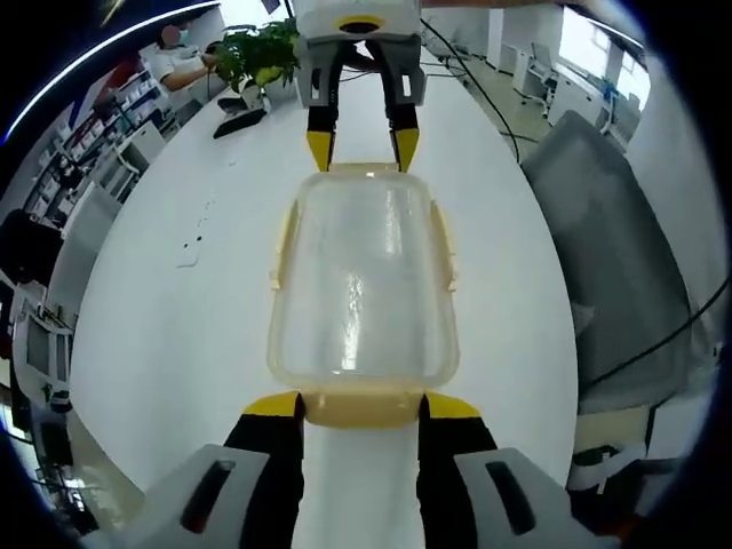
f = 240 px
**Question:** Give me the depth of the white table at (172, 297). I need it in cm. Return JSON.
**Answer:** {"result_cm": 30.9}

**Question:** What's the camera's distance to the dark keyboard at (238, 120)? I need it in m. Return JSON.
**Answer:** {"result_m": 0.539}

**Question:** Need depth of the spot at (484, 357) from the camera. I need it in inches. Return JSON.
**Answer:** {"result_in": 9.0}

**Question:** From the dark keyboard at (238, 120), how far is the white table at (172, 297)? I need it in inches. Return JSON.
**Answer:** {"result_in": 22.4}

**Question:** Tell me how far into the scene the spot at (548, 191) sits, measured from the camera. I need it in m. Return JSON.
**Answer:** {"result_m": 0.314}

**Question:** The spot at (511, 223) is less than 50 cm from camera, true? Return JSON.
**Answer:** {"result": true}

